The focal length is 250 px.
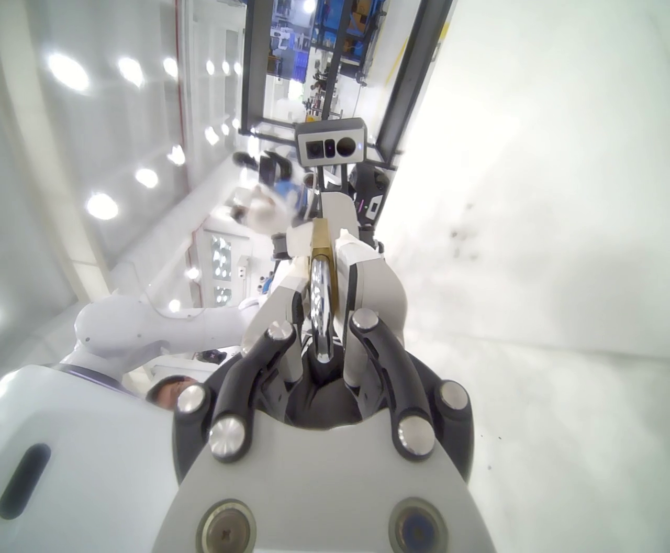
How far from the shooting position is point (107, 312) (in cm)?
39.6

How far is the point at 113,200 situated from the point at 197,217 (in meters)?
1.465

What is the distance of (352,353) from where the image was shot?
3.66 inches

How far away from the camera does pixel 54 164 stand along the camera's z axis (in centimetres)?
250.0

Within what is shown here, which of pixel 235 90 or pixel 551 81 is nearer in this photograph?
pixel 551 81

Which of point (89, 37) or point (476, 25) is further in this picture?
point (89, 37)

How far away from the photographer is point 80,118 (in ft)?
8.904

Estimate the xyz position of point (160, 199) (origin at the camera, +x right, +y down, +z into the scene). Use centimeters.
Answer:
(-297.9, -117.0, 439.9)

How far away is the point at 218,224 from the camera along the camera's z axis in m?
5.181

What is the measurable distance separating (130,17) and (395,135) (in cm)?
408.5

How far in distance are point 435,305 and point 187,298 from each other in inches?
235.33

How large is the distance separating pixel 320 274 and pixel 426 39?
141.7cm

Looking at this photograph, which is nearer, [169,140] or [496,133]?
[496,133]

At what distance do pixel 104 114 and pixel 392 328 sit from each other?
14.731ft

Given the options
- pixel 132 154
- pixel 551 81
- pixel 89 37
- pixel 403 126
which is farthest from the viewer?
pixel 132 154

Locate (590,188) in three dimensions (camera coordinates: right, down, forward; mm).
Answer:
(166, -49, 147)

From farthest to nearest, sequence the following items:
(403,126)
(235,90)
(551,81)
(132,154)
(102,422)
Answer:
1. (235,90)
2. (132,154)
3. (403,126)
4. (102,422)
5. (551,81)

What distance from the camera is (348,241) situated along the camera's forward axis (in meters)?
0.124

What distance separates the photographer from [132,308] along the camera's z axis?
1.370 ft

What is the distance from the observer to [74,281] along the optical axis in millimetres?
3251

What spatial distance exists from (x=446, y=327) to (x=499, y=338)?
7.1 centimetres

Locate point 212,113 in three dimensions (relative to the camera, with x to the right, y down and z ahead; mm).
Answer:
(-2217, -2926, 4735)

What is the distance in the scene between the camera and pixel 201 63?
13.507 ft
